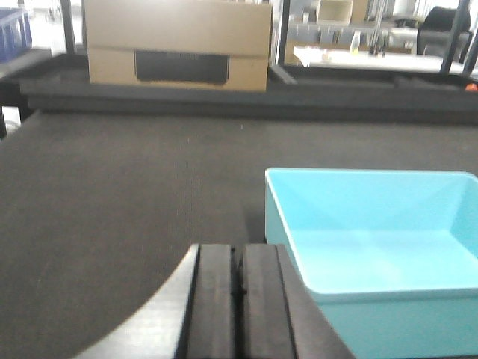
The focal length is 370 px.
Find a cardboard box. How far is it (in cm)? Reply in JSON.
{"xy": [177, 43], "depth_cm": 89.6}
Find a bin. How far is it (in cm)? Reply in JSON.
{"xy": [374, 240], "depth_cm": 54.6}
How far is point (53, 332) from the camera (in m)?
0.36
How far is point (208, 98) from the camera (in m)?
0.94
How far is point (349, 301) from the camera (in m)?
0.33
